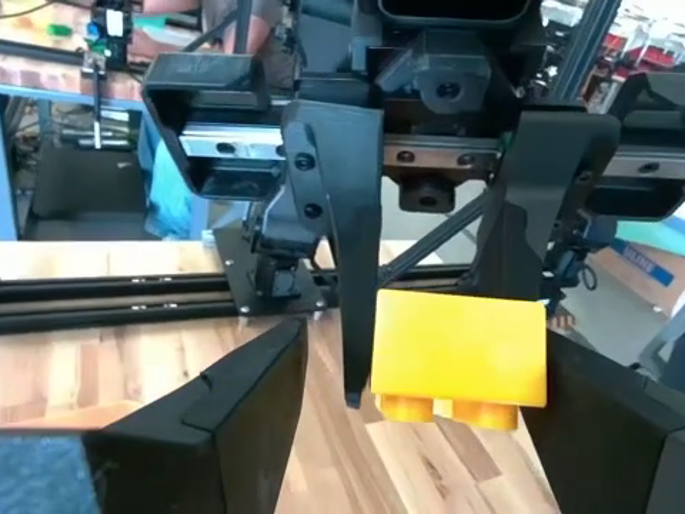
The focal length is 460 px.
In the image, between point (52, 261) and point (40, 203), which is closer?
point (52, 261)

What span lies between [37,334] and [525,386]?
0.607 metres

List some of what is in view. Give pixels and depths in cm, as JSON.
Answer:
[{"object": "yellow block", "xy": [458, 343], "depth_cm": 8.9}]

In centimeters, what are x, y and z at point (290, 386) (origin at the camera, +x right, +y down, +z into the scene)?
(-1.0, 2.5, 9.1)

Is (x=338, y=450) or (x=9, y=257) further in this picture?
(x=9, y=257)

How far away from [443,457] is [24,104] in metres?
2.993

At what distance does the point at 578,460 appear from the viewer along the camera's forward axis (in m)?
0.074

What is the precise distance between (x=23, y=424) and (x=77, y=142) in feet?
8.413

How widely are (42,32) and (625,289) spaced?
12.176 ft

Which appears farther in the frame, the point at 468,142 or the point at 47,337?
the point at 47,337

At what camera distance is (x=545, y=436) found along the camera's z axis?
85 millimetres

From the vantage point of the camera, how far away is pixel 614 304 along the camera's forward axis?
3037mm

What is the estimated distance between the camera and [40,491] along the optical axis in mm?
38

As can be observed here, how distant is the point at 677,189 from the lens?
16.8 centimetres

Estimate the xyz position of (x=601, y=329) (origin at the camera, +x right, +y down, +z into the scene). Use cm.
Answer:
(160.3, 44.5, 273.5)

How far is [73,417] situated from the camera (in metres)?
0.454

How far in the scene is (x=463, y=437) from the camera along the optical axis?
55.3 cm

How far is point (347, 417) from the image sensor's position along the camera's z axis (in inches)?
21.33
